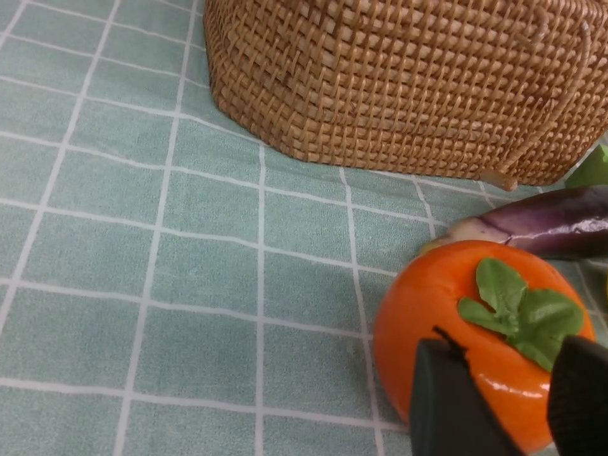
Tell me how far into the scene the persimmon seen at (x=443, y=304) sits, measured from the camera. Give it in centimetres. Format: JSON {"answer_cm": 19.9}
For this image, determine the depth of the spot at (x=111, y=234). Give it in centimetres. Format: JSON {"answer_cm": 24.2}
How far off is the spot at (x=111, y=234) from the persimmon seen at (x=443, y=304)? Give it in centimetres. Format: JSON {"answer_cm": 13.9}
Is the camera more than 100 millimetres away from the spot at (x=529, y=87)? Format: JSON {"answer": true}
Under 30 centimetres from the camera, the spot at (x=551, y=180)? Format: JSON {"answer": false}
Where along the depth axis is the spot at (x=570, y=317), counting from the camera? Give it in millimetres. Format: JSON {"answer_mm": 193}
